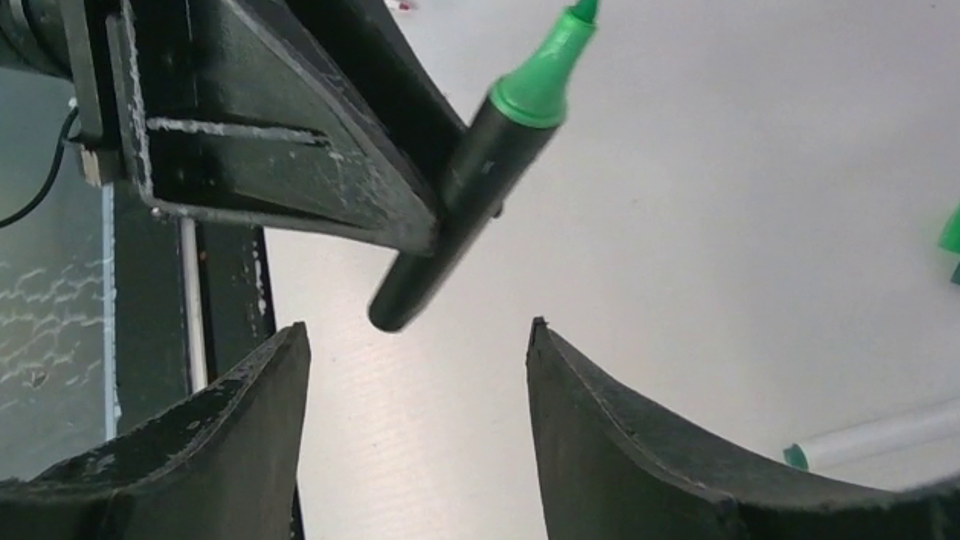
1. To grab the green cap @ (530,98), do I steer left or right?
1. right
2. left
1
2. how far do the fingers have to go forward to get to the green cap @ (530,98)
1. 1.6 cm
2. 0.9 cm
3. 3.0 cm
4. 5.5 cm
3
